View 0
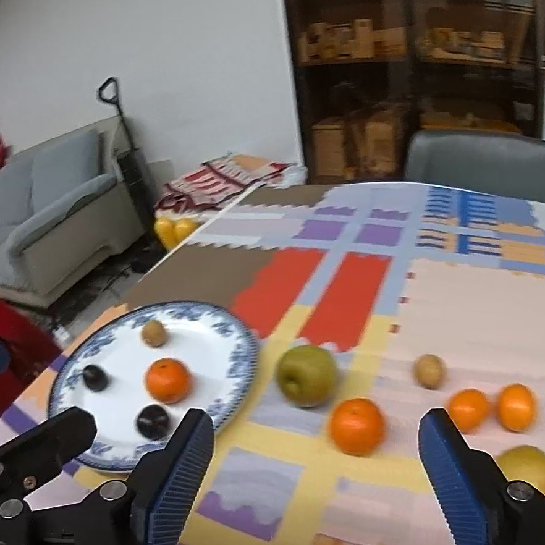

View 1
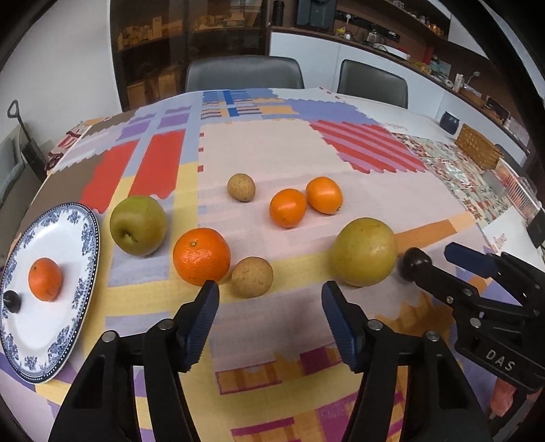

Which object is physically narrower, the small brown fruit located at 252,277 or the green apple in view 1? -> the small brown fruit
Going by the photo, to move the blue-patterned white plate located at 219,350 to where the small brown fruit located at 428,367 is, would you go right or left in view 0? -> right
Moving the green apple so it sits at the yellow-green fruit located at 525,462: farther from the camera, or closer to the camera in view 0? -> closer
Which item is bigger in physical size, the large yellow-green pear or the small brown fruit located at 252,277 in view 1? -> the large yellow-green pear
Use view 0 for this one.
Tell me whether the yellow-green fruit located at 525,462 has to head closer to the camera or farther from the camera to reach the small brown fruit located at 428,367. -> farther
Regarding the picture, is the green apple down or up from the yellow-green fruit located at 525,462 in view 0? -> up
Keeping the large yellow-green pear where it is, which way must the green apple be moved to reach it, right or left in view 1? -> right
